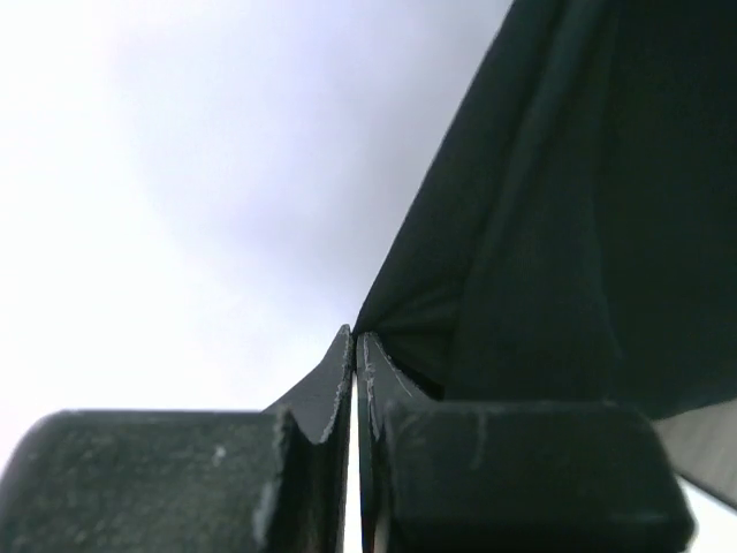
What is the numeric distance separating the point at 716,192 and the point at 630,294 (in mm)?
80

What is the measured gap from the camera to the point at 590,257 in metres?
0.288

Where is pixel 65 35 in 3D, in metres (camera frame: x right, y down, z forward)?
(-0.200, -0.160, 0.294)

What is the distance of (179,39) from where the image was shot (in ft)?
1.100

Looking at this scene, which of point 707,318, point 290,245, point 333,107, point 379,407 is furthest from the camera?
point 290,245

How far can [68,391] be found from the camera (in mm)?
366

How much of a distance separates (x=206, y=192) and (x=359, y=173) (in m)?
0.137

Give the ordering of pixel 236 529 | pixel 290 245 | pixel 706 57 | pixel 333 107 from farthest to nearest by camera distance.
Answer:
pixel 290 245 → pixel 333 107 → pixel 706 57 → pixel 236 529

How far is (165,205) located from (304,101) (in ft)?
0.489

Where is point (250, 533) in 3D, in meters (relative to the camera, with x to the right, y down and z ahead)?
(-0.008, 0.017, 0.029)

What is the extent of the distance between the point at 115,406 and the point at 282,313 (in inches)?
6.79

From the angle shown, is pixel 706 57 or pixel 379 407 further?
pixel 706 57

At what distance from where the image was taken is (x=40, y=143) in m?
0.304

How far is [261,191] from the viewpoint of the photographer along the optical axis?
41.5 centimetres

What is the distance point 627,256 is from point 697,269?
0.153 ft

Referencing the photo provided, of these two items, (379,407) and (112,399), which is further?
(112,399)

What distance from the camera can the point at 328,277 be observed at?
487mm

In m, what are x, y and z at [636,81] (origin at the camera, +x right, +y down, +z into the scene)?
(0.159, -0.118, 0.266)

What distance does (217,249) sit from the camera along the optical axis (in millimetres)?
408

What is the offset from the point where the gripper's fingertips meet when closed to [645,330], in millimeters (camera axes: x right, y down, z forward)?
(190, 16, 153)

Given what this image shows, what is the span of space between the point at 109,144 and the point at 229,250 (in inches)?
5.09

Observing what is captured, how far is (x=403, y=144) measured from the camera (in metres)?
0.393

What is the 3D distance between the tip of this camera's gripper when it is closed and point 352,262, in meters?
0.333

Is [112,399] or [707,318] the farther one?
[112,399]

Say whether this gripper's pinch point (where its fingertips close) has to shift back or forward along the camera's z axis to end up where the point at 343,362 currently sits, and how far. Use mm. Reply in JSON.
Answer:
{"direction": "back", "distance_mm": 40}

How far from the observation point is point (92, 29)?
302 millimetres

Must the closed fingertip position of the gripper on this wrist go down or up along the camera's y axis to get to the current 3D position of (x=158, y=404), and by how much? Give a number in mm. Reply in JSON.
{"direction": "down", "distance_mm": 100}
